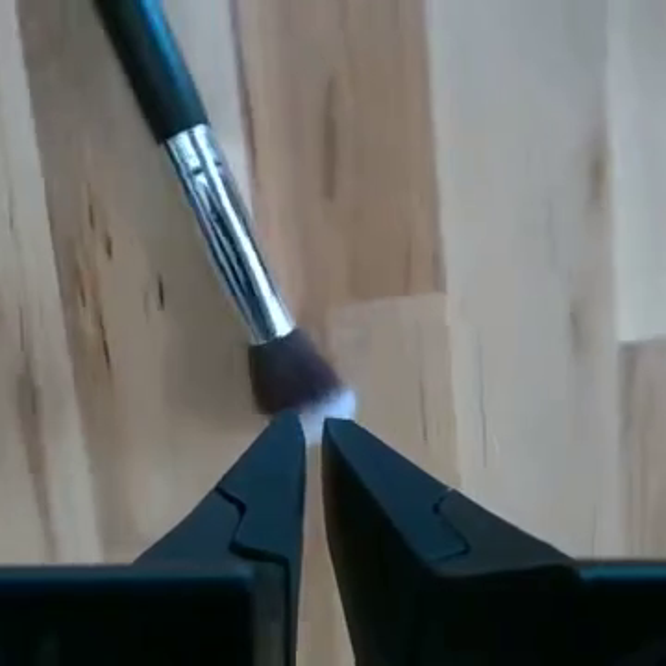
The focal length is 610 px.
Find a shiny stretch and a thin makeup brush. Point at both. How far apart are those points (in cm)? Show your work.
Shiny stretch: at (211, 193), depth ≈ 12.7 cm
Thin makeup brush: at (298, 387), depth ≈ 13.4 cm
Difference in the image plane ≈ 4.5 cm
Depth difference = 13.4 - 12.7 = 0.7 cm
Straight-line distance = √(difference in the image plane² + depth difference²) = √(4.5² + 0.7²) = 4.6 cm
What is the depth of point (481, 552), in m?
0.061
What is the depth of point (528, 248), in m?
0.140
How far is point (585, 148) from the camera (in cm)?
14.0
